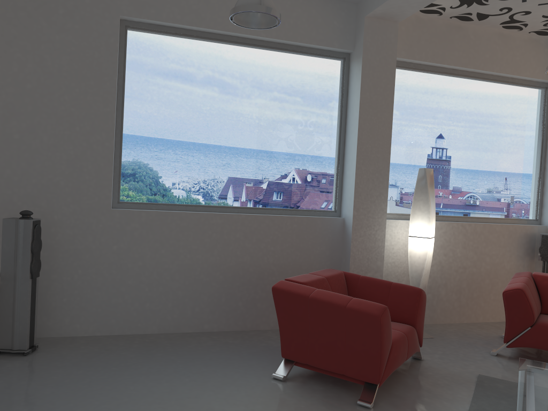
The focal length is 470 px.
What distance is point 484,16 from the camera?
17.2 feet

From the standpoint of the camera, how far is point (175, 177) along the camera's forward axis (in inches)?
187

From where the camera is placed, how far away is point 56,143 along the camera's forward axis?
14.1 ft

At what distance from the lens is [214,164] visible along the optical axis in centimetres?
485

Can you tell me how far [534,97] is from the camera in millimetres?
5981

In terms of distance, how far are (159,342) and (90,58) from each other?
106 inches

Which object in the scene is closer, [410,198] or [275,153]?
[275,153]

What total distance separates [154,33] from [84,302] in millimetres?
2660

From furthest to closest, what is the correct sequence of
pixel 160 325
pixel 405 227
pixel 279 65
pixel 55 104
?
pixel 405 227
pixel 279 65
pixel 160 325
pixel 55 104

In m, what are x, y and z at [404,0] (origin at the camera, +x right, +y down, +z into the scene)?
(1.22, -1.92, 4.44)

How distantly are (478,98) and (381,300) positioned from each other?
304cm

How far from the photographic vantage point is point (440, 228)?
5518 mm

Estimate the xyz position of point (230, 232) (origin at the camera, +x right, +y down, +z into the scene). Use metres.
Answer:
(-0.44, 0.27, 4.80)

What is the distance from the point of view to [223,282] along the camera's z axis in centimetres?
480

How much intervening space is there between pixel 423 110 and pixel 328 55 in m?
1.32

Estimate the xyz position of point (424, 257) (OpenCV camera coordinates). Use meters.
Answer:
(1.56, 0.54, 4.94)

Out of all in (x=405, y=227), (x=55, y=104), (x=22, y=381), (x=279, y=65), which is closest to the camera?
(x=22, y=381)

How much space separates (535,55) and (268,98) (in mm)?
3427

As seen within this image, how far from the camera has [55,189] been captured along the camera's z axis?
432 centimetres

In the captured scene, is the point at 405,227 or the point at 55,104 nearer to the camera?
the point at 55,104

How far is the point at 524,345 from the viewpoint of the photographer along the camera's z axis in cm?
436

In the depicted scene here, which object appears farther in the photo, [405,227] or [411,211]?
[405,227]

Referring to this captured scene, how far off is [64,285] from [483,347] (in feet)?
13.5
